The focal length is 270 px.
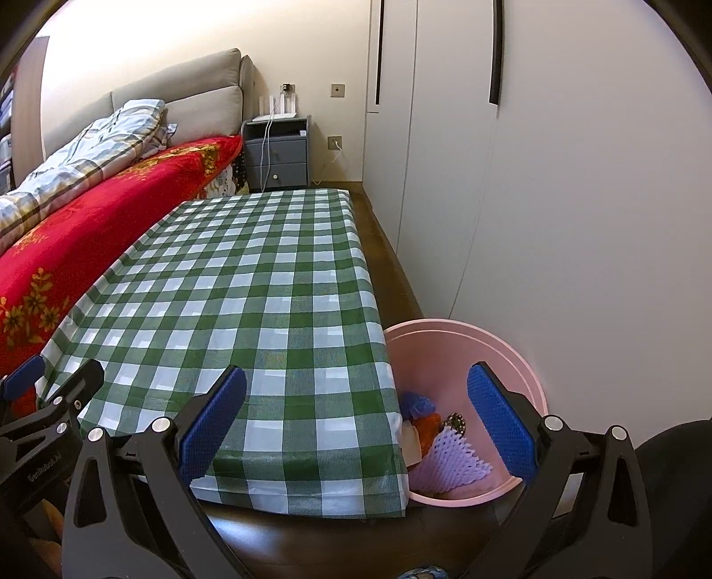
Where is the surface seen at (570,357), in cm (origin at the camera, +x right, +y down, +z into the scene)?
(24.0, 7.2, 22.9)

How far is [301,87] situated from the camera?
124.2 cm

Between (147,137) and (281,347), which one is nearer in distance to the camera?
(281,347)

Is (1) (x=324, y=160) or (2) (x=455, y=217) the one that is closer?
(2) (x=455, y=217)

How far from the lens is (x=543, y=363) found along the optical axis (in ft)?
0.907

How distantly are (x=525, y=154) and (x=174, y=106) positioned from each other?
61.55 inches

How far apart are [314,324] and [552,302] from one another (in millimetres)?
285

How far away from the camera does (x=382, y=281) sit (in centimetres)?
93.9

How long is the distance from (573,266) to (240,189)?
1.283 m

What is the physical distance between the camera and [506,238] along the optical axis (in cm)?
34.8

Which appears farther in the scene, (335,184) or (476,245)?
(335,184)

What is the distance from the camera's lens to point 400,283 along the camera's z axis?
0.920 meters

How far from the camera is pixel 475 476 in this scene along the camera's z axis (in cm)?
29.2

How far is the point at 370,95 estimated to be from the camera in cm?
116.8

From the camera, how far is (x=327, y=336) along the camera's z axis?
0.293 metres

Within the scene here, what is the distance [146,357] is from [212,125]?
4.194 feet

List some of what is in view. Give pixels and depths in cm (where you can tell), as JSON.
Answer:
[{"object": "purple foam net", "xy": [450, 462]}, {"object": "pink bin", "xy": [503, 352], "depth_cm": 33.1}, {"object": "blue scrap", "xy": [415, 404], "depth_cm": 38.5}, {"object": "orange scrap", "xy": [430, 425], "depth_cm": 37.9}]

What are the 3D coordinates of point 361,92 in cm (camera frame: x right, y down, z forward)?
(3.1, -118.8, 130.6)
